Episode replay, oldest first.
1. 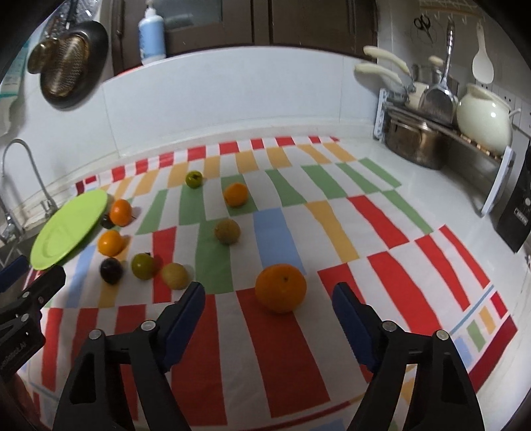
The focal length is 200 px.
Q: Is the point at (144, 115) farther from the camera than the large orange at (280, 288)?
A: yes
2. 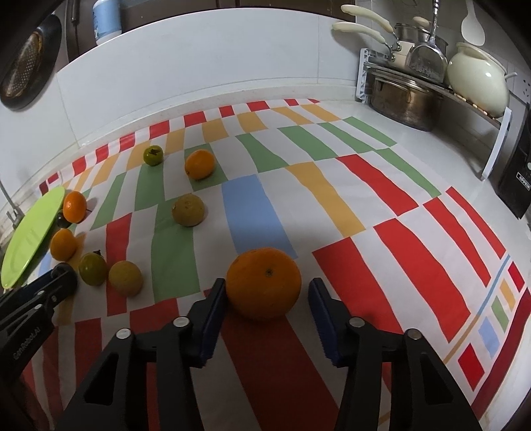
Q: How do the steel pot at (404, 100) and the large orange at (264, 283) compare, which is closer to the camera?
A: large orange
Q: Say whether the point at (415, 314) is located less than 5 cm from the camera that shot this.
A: no
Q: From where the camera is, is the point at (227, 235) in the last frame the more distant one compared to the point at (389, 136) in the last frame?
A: no
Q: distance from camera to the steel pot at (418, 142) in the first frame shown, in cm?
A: 37.4
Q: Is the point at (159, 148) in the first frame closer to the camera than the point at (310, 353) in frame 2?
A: no
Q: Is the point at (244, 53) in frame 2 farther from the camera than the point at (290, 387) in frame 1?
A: yes
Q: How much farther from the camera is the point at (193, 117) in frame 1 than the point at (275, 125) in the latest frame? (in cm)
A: 8.6
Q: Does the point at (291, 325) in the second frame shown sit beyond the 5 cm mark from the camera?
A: yes
